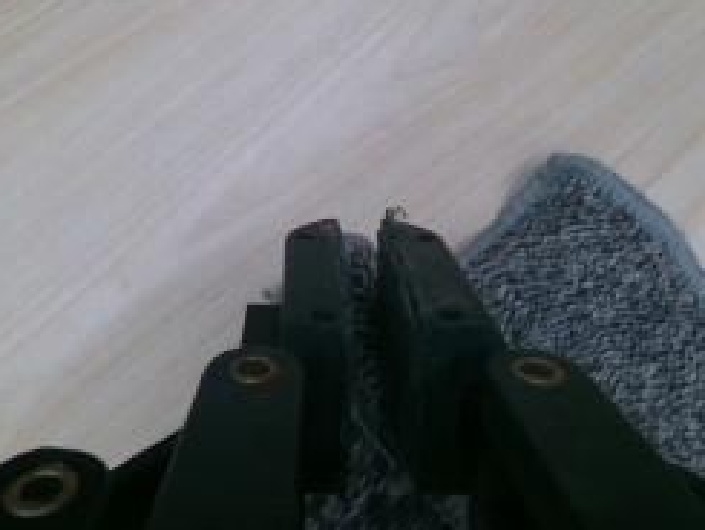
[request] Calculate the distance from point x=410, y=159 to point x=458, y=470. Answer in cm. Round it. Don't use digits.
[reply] Ten centimetres.
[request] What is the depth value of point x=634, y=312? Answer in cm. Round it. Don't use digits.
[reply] Sixteen centimetres.
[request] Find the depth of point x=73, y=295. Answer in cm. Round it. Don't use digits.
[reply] Seventeen centimetres.
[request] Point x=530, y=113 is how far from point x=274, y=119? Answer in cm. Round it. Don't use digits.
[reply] Seven centimetres.
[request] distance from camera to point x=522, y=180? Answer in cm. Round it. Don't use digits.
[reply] Seventeen centimetres.
